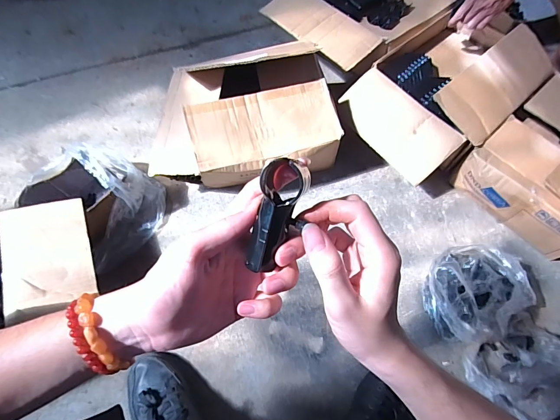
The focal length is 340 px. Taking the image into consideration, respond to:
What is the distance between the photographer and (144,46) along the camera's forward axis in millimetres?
1025

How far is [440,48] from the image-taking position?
932mm

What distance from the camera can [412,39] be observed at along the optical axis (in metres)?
0.873

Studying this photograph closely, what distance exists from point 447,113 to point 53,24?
1168mm

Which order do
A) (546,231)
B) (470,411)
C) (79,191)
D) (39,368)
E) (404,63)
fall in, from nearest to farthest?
(39,368)
(470,411)
(546,231)
(79,191)
(404,63)

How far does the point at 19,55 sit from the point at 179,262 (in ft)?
3.702

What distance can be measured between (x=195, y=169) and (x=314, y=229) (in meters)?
0.495

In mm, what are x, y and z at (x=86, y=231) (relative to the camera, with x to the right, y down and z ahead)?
(-361, 40, 638)

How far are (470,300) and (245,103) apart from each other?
22.26 inches

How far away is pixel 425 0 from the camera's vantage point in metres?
0.985

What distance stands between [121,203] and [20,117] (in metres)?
0.447

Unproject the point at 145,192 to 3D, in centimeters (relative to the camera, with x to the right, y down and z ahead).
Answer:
(-29.2, -3.8, 74.1)

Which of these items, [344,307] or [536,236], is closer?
[344,307]

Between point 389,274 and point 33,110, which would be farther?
point 33,110

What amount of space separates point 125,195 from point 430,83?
0.742 metres

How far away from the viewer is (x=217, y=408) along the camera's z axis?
59.4 cm

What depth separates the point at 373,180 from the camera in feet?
2.675

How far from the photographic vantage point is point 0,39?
1002 millimetres

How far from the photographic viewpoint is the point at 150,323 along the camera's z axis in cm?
22.9

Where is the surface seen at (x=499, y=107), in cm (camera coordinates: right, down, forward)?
(47.4, -22.1, 73.5)

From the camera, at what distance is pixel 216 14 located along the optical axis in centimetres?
108.4

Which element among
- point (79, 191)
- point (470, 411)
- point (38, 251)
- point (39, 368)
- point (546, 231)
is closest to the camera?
point (39, 368)

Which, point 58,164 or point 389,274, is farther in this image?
point 58,164
